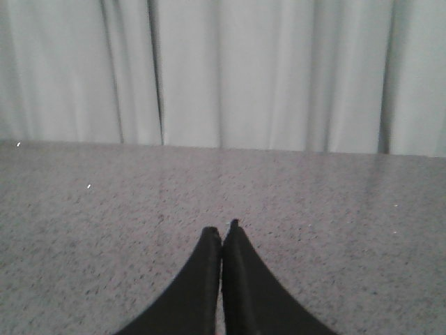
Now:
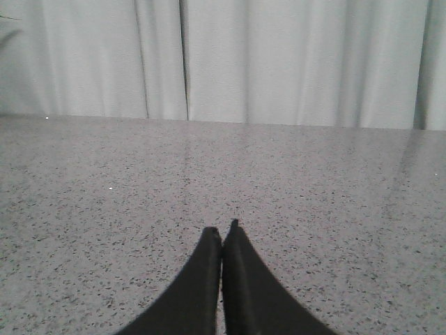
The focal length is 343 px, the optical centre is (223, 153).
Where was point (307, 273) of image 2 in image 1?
hidden
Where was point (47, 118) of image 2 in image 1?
[18, 143]
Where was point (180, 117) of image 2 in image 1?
[154, 142]
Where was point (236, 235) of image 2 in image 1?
on the gripper
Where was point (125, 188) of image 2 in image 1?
[100, 227]
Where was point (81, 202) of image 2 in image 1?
[54, 245]
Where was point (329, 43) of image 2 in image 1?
[298, 74]
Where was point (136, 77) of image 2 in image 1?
[111, 104]
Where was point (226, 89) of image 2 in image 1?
[200, 116]
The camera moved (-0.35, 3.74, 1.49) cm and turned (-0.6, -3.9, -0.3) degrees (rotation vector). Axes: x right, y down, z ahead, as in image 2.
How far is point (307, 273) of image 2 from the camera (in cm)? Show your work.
Same point in image 1: hidden, so can't triangulate
Depth ≈ 25.0 cm
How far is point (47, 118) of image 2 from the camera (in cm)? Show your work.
Same point in image 1: (18, 143)
Lens distortion: small
With the camera's turn undone = (18, 143) rotated by (0.6, 3.9, 0.3) degrees = (48, 139)
Parallax in y = 139 - 118 = 21 px
Pixels from centre = 139 - 153 = -14 px
Depth = (focal length * move down - pixels from centre * move ahead) / parallax = (343 * 3.74 - (-14) * 1.49) / 21 = (1282.82 - (-20.86)) / 21 = 1303.68 / 21 = 62.1 cm
